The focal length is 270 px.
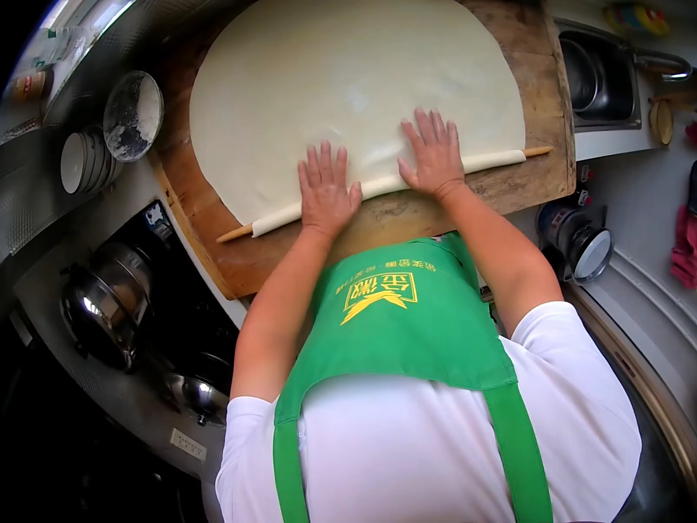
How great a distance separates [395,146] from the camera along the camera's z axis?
1.535 feet

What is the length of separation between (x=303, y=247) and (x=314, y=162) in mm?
155

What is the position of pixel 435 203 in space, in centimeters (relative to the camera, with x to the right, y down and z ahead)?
(18.3, -12.2, 53.9)

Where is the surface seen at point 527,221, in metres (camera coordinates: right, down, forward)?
(1.132, -0.258, 1.428)

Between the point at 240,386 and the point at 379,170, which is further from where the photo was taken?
the point at 379,170

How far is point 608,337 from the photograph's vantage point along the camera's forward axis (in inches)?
34.85

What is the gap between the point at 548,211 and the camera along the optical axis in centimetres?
121.6

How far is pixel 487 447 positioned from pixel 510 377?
65 millimetres

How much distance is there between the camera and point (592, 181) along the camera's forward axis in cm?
89.1

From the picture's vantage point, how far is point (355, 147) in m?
0.473

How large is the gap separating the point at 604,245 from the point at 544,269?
1.142 meters

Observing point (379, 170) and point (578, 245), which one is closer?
point (379, 170)

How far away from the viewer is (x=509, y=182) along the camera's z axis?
512mm

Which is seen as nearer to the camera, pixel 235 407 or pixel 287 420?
pixel 287 420

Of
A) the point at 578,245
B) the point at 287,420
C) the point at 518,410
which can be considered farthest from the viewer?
the point at 578,245

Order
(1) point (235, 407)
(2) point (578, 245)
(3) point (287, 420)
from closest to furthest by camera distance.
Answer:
(3) point (287, 420) → (1) point (235, 407) → (2) point (578, 245)

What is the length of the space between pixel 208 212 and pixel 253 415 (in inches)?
17.49

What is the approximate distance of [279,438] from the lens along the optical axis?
0.200 meters

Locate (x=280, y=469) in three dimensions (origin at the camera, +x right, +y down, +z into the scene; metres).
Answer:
(-0.064, 0.174, 0.172)

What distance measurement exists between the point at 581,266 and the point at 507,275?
3.569 ft

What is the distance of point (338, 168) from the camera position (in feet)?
1.520

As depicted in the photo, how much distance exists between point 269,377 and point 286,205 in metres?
0.337

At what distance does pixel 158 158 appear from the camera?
0.469m
